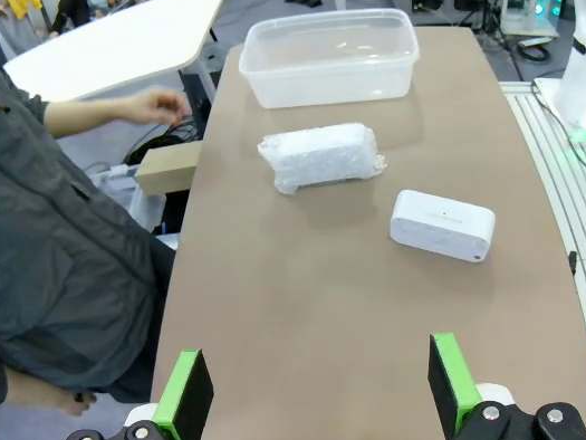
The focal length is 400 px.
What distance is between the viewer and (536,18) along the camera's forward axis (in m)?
2.213

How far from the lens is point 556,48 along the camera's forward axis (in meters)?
2.154

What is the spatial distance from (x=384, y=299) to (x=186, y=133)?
1918 mm

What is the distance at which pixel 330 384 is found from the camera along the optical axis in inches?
18.48

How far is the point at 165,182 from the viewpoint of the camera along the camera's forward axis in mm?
1756

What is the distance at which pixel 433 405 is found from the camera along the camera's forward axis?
429mm

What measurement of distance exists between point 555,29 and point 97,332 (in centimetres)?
308.4

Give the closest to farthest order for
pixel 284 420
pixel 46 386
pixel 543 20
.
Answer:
pixel 284 420 → pixel 46 386 → pixel 543 20

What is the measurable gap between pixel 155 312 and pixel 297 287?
1.078 feet

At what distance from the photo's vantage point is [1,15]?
264.4 cm

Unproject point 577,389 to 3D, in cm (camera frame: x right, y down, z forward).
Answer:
(35.9, 21.2, 39.2)

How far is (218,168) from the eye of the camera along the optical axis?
0.714 m

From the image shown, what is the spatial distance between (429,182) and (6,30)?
3939mm

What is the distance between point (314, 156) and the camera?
23.53 inches

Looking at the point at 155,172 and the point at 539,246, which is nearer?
the point at 539,246

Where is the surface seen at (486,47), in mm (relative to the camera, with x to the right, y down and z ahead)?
(1214, -1118, 2231)

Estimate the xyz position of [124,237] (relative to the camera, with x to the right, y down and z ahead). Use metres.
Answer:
(-0.292, 0.028, 0.662)

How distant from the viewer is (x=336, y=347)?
0.496 metres

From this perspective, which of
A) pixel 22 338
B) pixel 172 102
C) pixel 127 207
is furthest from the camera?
pixel 127 207

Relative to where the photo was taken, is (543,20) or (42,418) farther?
(543,20)

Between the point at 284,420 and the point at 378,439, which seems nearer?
the point at 378,439

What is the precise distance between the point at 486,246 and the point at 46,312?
0.610 m

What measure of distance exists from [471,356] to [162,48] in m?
1.075
